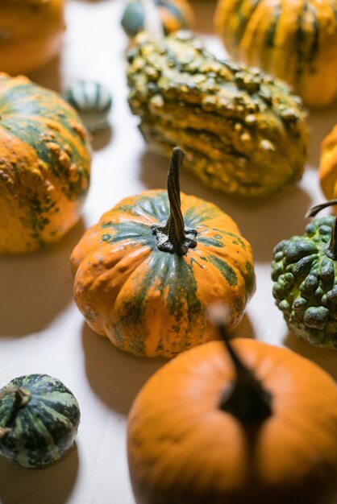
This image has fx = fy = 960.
Q: Measure how far the small green gourd at [90, 103] and the pumpkin at [161, 270] are from each other. (Unit: cm)
A: about 20.0 centimetres
Q: Is the small green gourd at [90, 103] more remote from the camera than the pumpkin at [161, 270]? Reply YES or NO.
A: YES
Q: The point at [323, 353] — depth, in cm?
A: about 62.0 centimetres
Q: How far are the bumpy green gourd at [216, 115] and the point at [280, 216] from each other, in cm?
A: about 8.9 centimetres
Q: Let me know the depth of the bumpy green gourd at [216, 115]. (Unit: cm)
A: about 67.1 centimetres
Q: What's the depth to the point at [235, 150], in cm?
A: about 67.6 centimetres
